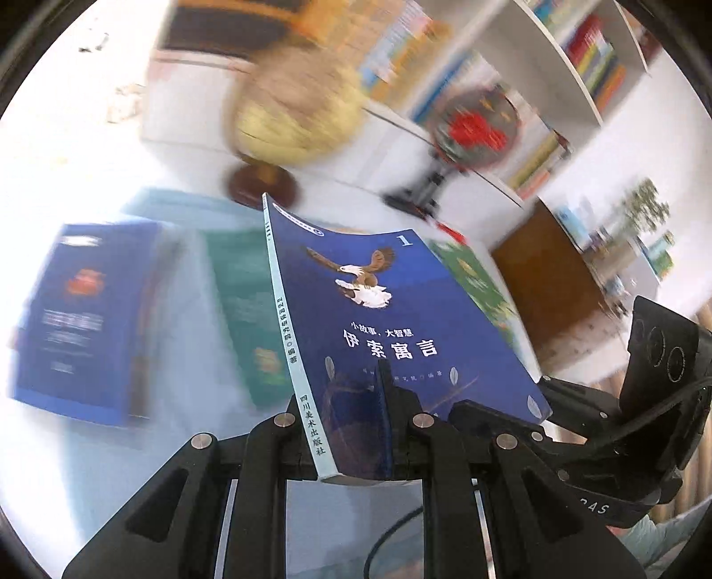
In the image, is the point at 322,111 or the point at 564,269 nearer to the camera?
the point at 322,111

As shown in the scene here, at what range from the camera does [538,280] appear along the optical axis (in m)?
0.634

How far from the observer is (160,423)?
0.171 meters

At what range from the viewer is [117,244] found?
8.00 inches

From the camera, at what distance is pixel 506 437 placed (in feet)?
0.211

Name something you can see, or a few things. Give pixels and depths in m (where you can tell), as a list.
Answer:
- round red ornament (476, 129): 0.420 m
- dark blue paperback (378, 321)
- blue book (84, 321)
- green book (249, 311): 0.273 m
- beige globe (293, 106): 0.233 m
- pale table (111, 467)

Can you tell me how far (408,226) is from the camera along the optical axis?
0.554 meters

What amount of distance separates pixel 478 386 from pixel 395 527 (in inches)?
7.89

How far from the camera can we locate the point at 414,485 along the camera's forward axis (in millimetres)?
246

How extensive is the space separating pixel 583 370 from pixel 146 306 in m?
1.929

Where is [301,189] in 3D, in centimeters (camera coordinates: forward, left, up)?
(45.1, 8.7, 19.0)

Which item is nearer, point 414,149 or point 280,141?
point 280,141

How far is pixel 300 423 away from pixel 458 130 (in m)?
0.545

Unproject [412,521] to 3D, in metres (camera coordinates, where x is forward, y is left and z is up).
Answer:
(0.217, -0.065, -0.239)

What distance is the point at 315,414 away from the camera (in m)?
0.075

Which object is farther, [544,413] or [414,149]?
[414,149]

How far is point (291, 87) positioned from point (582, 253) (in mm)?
747

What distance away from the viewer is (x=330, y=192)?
490mm
